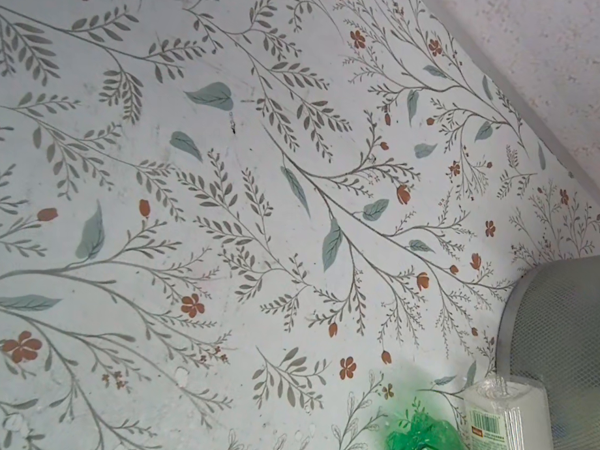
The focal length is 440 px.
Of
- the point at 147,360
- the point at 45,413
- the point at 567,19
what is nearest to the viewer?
the point at 45,413

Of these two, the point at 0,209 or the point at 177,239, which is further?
the point at 177,239

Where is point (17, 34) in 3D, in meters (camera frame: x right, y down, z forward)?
(-0.153, -0.096, 0.275)

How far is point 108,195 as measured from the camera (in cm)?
28.1

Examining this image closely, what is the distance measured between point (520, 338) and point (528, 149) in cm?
20.9

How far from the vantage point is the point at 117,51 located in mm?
297

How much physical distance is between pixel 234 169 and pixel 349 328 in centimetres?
14.1

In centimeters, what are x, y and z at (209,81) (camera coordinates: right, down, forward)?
(-6.0, -8.9, 32.1)

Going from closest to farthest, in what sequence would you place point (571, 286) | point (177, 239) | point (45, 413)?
point (45, 413), point (177, 239), point (571, 286)

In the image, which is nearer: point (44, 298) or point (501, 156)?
point (44, 298)

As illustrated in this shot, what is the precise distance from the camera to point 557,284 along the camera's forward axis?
1.292 ft

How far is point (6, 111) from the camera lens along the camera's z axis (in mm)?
266

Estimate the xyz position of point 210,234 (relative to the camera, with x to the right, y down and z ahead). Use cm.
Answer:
(-5.8, 0.8, 30.4)

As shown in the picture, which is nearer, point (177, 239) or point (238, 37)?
point (177, 239)

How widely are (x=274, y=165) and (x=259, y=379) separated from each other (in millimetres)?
145

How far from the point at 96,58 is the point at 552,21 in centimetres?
42.0

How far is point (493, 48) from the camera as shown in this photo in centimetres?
49.2

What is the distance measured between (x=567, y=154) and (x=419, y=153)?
10.19 inches

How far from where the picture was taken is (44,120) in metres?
0.273

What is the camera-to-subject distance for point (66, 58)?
284 mm

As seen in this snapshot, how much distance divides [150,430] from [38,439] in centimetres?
5.5

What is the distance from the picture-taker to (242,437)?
29.0 cm

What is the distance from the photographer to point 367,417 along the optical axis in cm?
33.5
